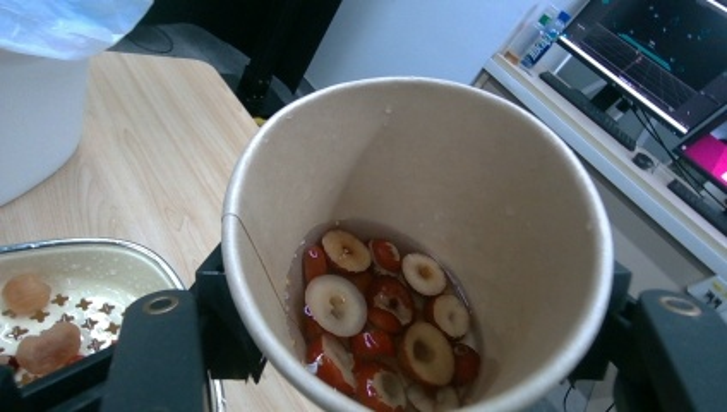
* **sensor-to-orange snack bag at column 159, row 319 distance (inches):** no orange snack bag in view
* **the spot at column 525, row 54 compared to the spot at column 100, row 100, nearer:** spot at column 100, row 100
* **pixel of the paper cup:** column 412, row 241
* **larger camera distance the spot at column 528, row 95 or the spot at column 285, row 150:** spot at column 528, row 95
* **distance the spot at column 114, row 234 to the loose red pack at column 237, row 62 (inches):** not in this picture
